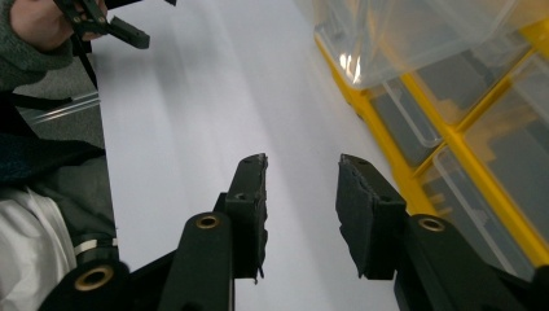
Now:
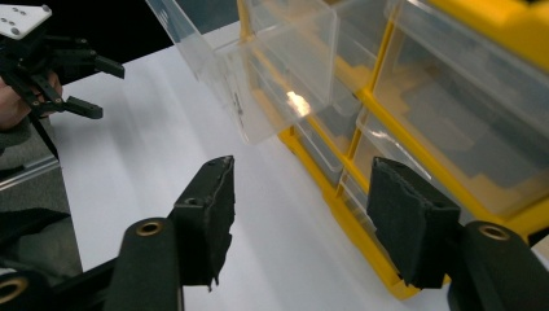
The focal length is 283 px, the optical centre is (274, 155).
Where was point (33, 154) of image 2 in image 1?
[80, 88]
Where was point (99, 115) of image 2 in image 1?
[144, 45]
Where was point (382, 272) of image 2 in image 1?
hidden
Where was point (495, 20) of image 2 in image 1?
out of view
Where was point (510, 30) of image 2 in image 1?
out of view
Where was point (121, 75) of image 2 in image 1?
[172, 2]
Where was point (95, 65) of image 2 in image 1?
out of view
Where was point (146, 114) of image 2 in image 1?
[194, 52]
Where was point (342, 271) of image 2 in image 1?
hidden
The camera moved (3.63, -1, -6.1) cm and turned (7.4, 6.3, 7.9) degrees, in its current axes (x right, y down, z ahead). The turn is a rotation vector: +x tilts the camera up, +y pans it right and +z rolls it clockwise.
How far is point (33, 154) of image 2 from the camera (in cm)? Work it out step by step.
In image 1: (80, 88)
Lens distortion: small
Corrected for the turn = (80, 88) rotated by (-7.4, -6.3, -7.9) degrees = (29, 153)
Disparity in x = 29 − 33 = -4 px, too small to triangulate
Depth ≈ 124.9 cm
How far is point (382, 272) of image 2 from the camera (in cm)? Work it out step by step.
In image 1: hidden, so can't triangulate
Depth ≈ 32.1 cm
